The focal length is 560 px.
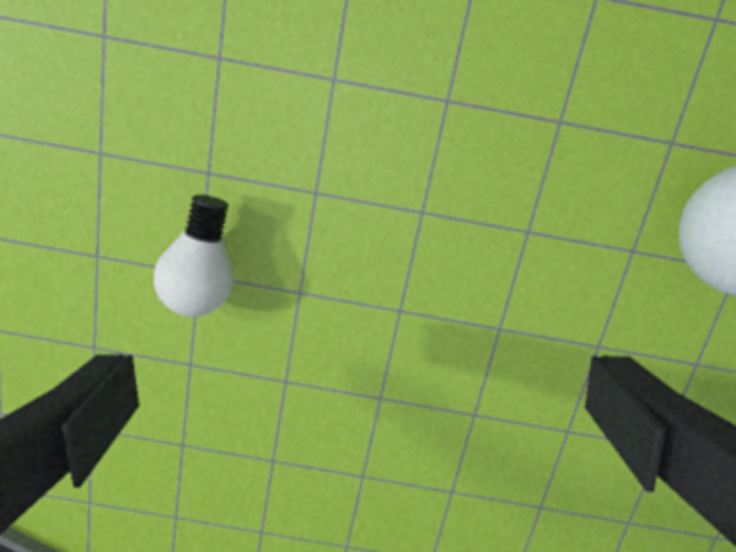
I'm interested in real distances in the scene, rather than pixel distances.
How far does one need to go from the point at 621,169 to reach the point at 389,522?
15.9cm

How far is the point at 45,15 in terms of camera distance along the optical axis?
16.7cm

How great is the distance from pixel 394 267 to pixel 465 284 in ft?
0.08

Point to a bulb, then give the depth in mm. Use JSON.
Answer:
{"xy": [197, 261], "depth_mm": 170}

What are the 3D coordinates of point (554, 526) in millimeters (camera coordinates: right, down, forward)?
(75, 101, 227)

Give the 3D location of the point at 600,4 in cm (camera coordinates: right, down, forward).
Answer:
(6.8, -7.9, 16.6)

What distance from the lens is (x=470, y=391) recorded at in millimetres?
208

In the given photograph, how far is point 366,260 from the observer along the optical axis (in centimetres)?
19.1

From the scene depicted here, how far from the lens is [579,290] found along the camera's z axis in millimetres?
195

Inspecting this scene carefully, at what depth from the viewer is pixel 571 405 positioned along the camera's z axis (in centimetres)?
20.9

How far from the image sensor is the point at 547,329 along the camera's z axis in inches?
7.85

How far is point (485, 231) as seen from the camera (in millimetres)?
188

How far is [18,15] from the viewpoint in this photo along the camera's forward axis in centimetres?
16.7
